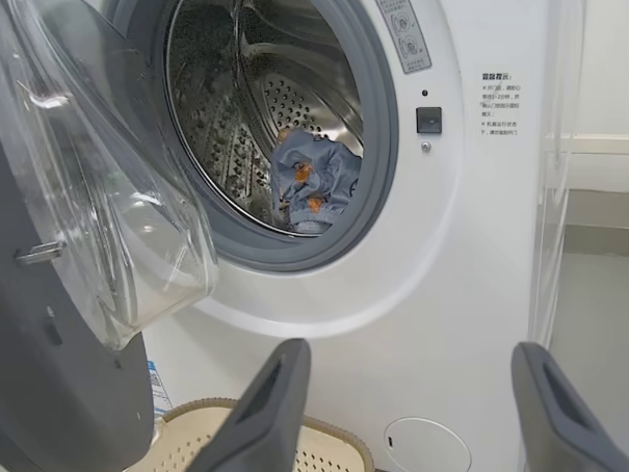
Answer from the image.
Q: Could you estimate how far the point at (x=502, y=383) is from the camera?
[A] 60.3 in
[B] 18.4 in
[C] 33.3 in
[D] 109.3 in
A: [B]
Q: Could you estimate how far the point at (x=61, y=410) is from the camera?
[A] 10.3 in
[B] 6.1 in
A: [A]
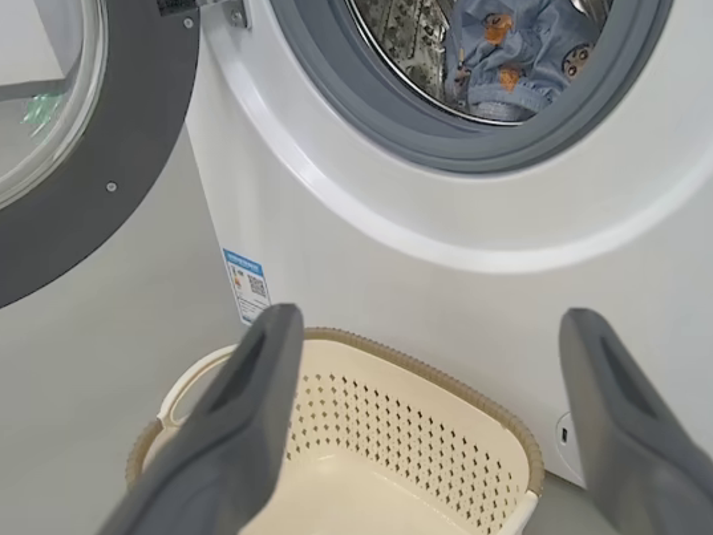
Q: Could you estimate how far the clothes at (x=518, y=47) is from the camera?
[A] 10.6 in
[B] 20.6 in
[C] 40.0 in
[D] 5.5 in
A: [B]
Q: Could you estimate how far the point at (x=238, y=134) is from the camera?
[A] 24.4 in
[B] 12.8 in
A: [A]
